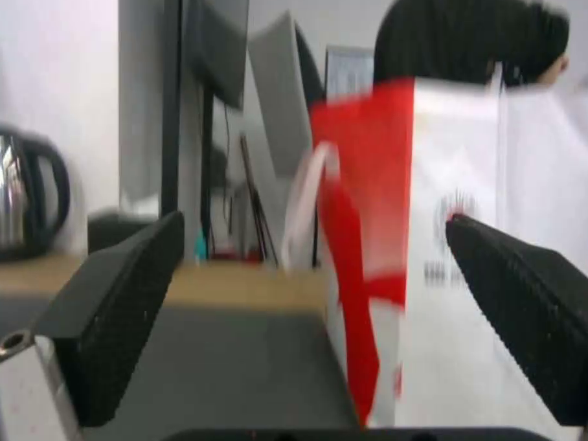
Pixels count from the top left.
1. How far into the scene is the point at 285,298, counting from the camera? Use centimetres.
about 70.4 cm
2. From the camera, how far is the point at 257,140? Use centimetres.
about 300.4 cm
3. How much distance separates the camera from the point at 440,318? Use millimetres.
about 289 mm
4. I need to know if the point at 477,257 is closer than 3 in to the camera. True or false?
false
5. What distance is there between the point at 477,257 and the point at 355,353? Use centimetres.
about 26.3 cm
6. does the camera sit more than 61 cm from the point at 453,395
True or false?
false
